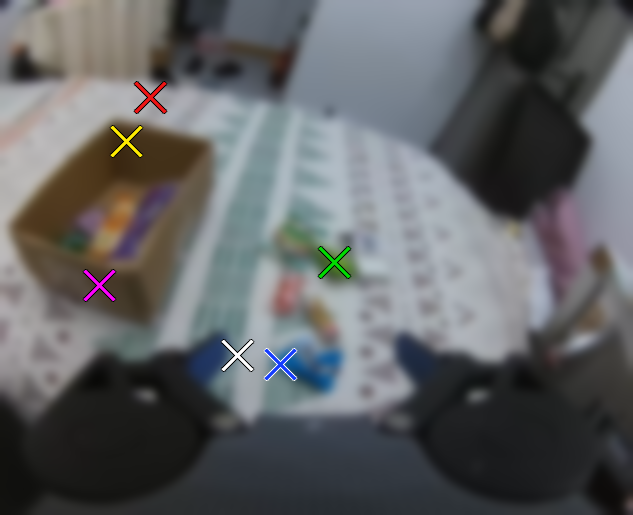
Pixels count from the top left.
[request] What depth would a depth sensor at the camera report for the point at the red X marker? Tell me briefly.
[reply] Close to 50.8 centimetres.
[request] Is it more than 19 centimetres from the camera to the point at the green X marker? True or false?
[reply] True.
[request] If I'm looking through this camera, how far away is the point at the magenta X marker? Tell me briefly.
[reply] It's about 19.0 centimetres away.
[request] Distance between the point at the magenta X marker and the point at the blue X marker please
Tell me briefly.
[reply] About 18.0 centimetres, straight-line.
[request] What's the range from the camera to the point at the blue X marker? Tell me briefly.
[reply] 27.2 centimetres or so.
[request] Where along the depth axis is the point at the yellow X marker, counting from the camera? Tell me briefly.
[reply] About 29.6 centimetres.
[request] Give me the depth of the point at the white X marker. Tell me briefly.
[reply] It's about 26.7 centimetres away.
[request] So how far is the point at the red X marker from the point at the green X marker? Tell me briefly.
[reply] Estimated: 56.1 centimetres.
